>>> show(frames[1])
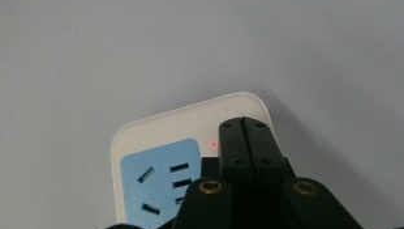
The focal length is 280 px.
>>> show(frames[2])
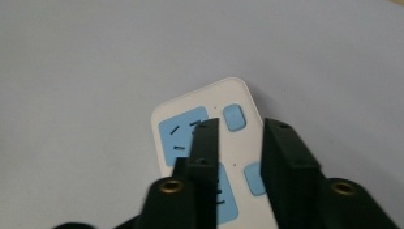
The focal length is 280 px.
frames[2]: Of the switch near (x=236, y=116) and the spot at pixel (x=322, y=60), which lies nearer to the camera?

switch near (x=236, y=116)

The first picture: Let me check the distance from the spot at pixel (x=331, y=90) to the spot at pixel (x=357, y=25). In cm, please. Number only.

3.9

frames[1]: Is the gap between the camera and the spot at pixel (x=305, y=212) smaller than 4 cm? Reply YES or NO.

NO

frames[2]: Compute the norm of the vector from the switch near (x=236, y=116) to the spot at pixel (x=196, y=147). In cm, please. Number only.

9.4

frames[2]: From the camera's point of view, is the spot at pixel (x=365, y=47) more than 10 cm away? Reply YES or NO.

YES

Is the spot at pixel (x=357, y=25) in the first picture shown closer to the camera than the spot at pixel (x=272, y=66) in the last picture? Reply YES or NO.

YES

